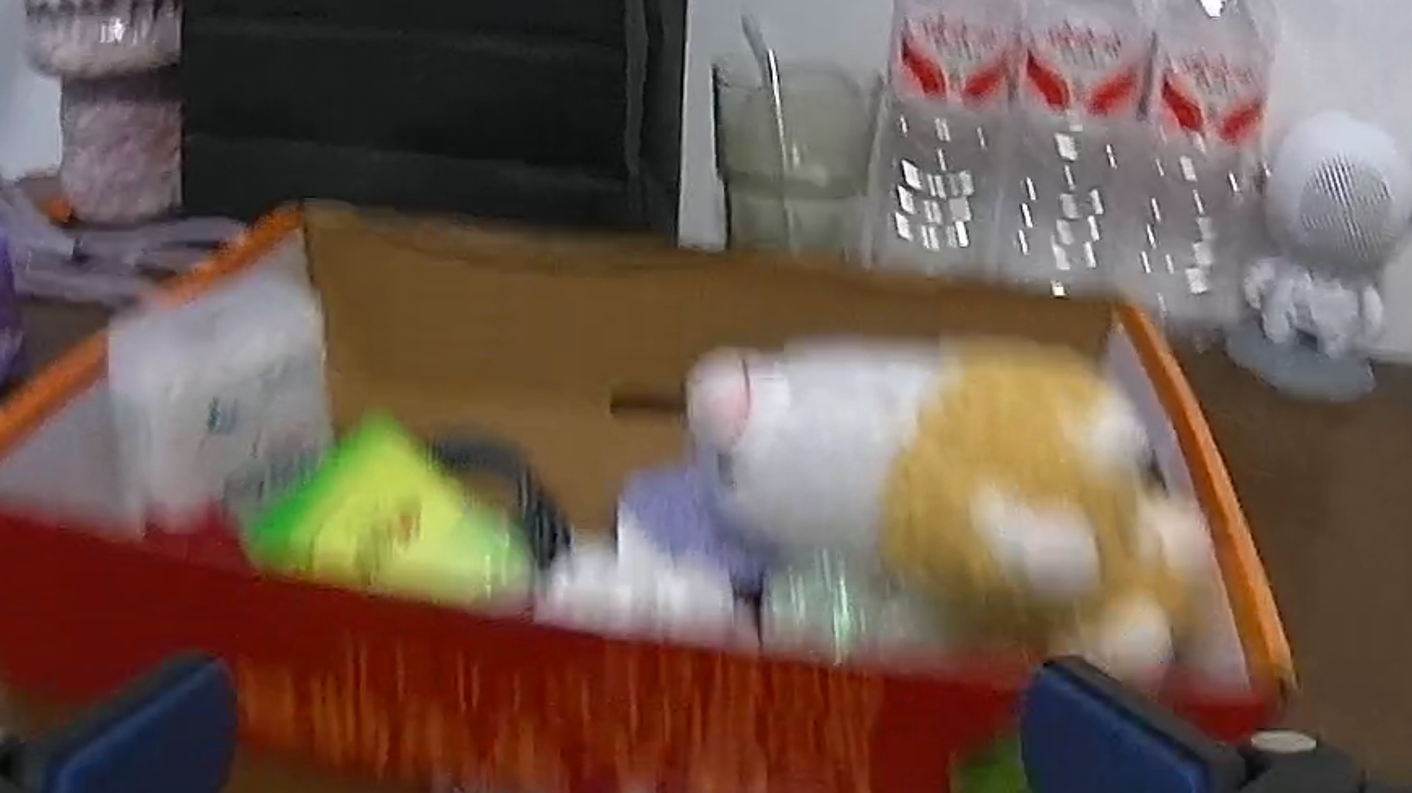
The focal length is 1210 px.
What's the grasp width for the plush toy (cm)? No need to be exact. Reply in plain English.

To grasp the plush toy, the gripper must open about 6 cm.

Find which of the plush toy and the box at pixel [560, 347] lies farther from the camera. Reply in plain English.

Ranking the plush toy and the box at pixel [560, 347] by depth, the farther comes out as the box.

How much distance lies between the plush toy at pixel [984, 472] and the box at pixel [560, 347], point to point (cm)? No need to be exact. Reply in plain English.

Going straight from the plush toy at pixel [984, 472] to the box at pixel [560, 347] covers 25 cm.

